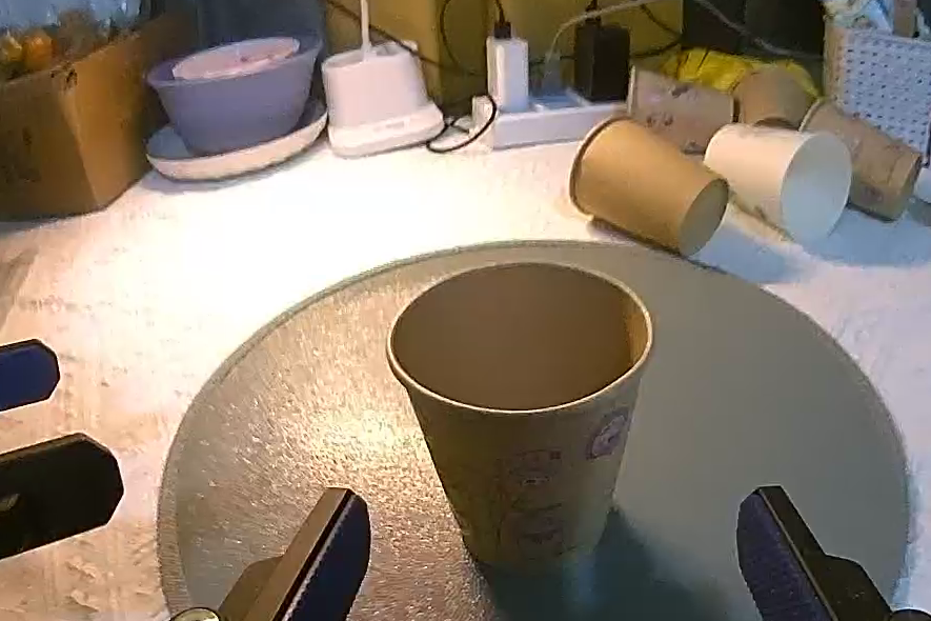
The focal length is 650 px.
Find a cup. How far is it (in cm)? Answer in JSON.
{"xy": [526, 415], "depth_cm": 14.9}
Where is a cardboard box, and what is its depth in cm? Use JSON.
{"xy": [58, 131], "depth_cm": 39.1}
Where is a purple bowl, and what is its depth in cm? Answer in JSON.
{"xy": [237, 88], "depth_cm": 45.5}
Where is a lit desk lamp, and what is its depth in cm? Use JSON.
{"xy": [380, 103], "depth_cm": 54.5}
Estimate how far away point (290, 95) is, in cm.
49.9
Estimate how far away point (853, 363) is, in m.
0.29
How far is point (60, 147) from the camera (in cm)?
40.0
